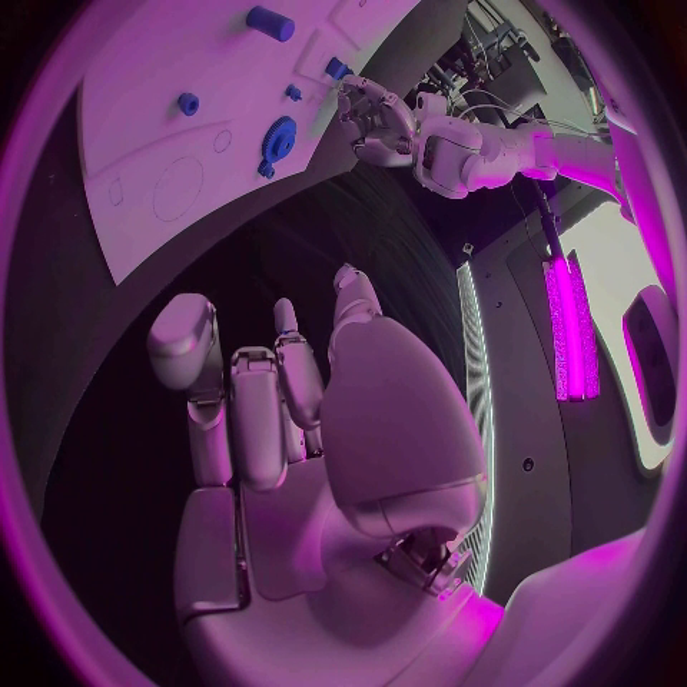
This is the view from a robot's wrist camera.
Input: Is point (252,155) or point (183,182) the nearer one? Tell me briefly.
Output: Point (183,182) is in front.
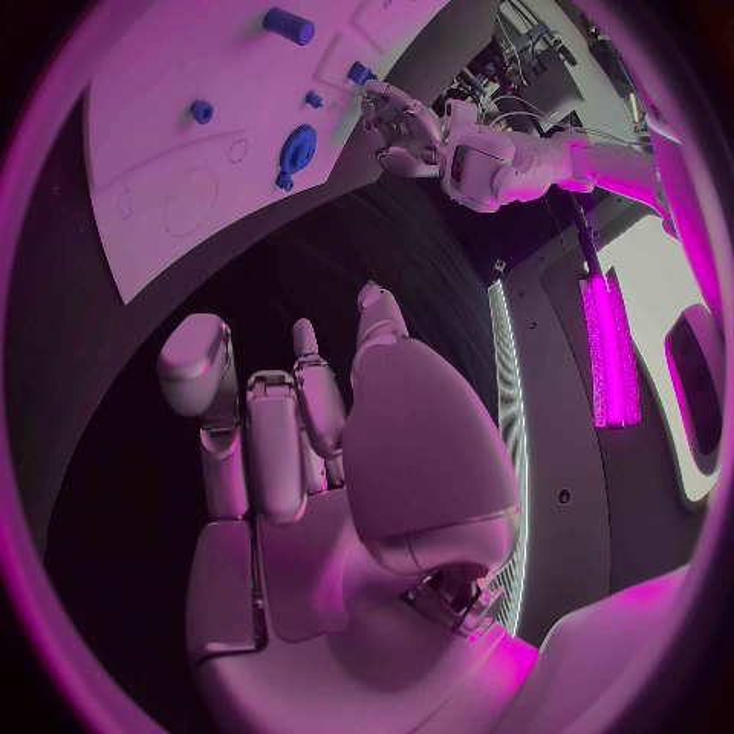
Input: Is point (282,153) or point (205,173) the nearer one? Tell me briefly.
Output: Point (205,173) is in front.
